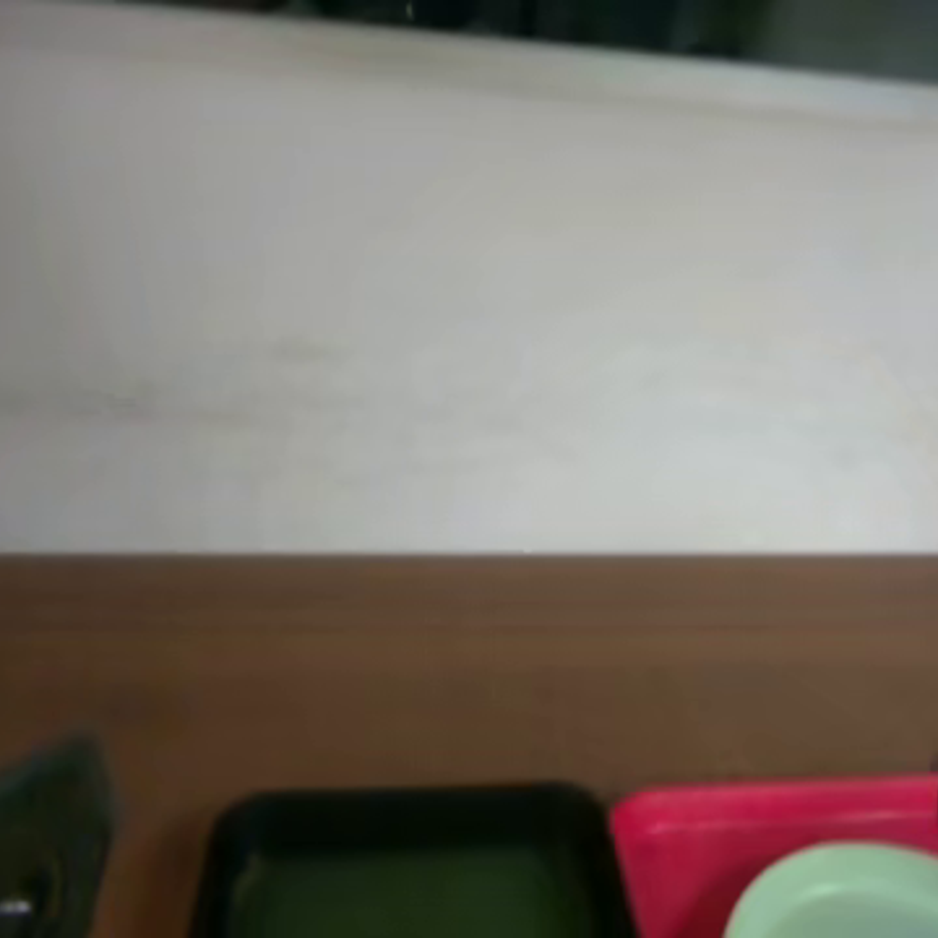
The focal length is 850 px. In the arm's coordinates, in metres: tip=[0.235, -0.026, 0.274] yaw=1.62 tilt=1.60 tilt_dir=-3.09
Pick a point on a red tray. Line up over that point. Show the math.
Red tray: at (702, 837)
Going straight down, the gripper lands: below the image
Error right in the image ≈ 0.120 m
Error up in the image ≈ 0.256 m
Image right, in the arm's axes = (cos(yaw), sin(yaw)) = (cos(1.62), sin(1.62)) = (-0.049, 0.999)
Image up, in the arm's axes = (-sin(yaw), cos(yaw)) = (-0.999, -0.049)
Move = error right × image right + error up × image up = 0.120 × (-0.049, 0.999) + 0.256 × (-0.999, -0.049) = (-0.262, 0.107) m
Goal = tip + move = (0.235, -0.026) + (-0.262, 0.107) = (-0.027, 0.081) m
Distance to move = √((-0.262)² + 0.107²) = 0.283 m
Lined up to begin with (within 0.02 m)? 0.283 ≥ 0.02, so no
